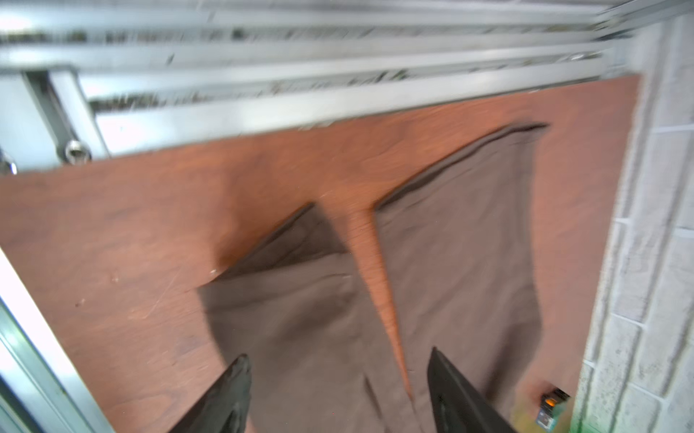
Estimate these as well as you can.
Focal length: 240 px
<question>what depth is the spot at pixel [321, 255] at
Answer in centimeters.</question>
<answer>18.6 centimeters</answer>
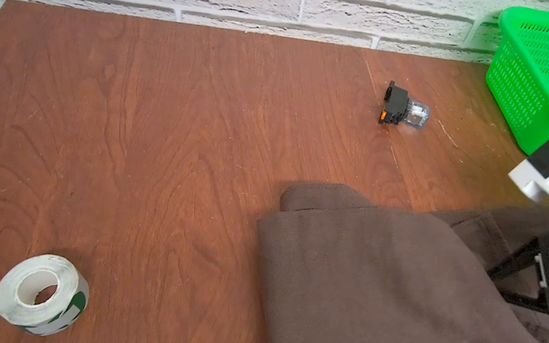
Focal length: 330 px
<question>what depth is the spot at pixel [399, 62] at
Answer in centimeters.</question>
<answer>58.0 centimeters</answer>
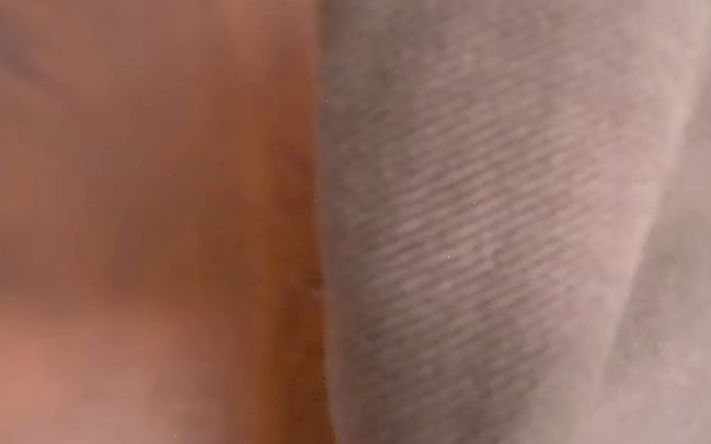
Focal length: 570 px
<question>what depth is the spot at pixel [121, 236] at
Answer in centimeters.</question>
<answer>17.0 centimeters</answer>
